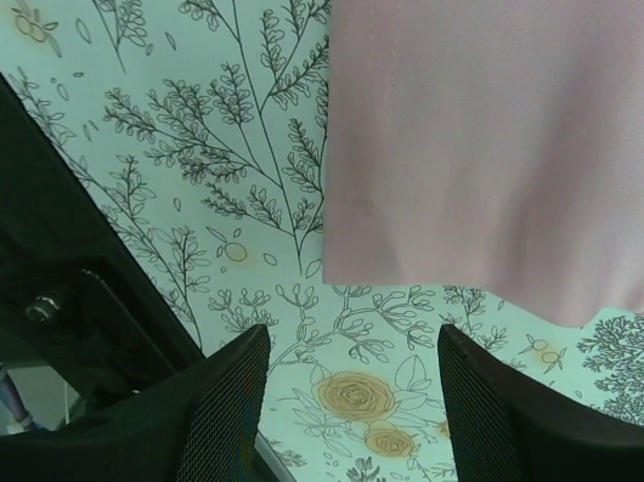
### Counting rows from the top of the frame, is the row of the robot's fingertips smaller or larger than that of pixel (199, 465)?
Smaller

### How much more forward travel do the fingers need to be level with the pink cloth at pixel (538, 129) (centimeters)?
4.2 centimeters

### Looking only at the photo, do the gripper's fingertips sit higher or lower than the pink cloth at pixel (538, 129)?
Lower

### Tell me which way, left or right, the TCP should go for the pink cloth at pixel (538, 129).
Right

